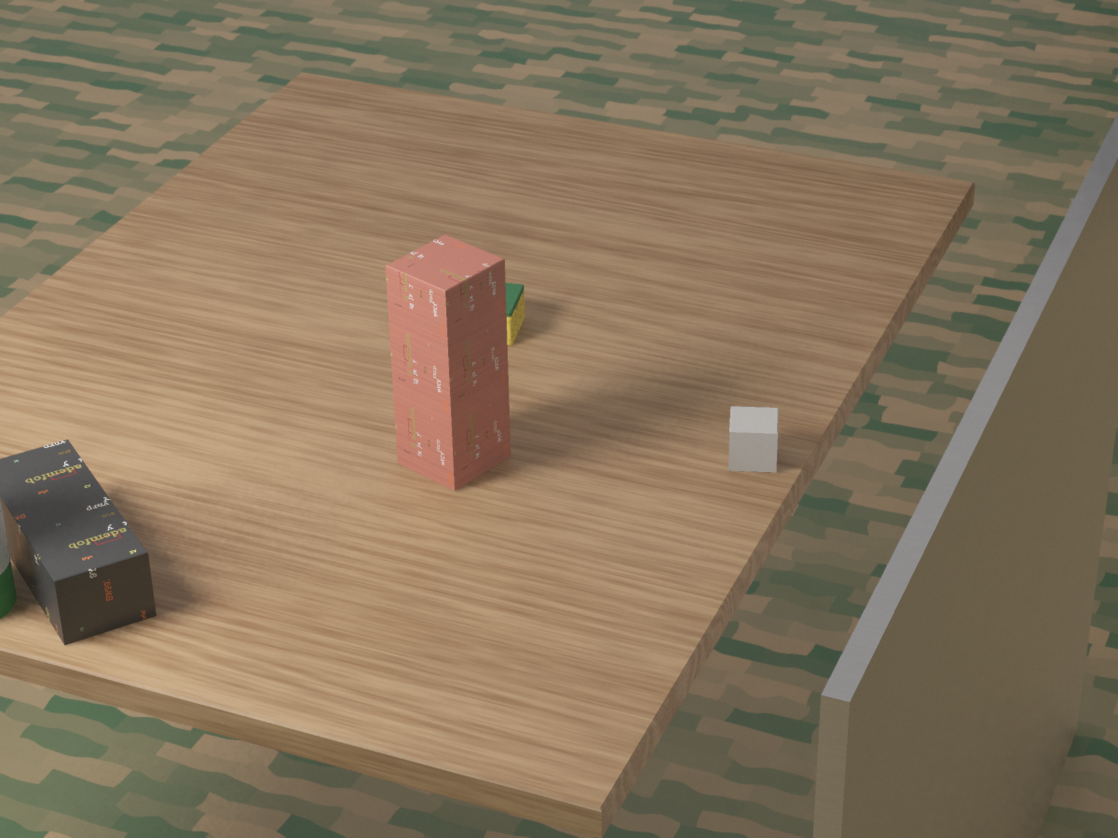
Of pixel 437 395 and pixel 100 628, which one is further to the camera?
pixel 437 395

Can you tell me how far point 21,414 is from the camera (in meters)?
2.206

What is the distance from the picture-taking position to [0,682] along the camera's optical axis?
3.026 m

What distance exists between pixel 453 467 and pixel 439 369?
9.7 cm

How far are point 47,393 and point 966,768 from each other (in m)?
0.922

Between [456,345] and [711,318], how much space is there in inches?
15.87

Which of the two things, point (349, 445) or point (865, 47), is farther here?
point (865, 47)

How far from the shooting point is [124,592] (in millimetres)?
1911

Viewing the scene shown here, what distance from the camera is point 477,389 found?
206.0cm

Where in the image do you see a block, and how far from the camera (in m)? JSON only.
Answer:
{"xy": [753, 439], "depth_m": 2.087}

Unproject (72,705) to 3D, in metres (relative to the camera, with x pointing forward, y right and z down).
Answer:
(2.984, -0.614, 0.361)

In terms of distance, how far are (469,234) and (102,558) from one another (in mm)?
727

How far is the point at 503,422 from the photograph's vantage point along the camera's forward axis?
210.6 centimetres

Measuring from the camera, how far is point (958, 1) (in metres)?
4.881

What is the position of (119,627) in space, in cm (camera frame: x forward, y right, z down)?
(192.5, -35.8, 16.9)

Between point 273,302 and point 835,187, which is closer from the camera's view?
point 273,302

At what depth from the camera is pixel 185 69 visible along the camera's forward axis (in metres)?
4.649

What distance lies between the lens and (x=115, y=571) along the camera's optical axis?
189.7cm
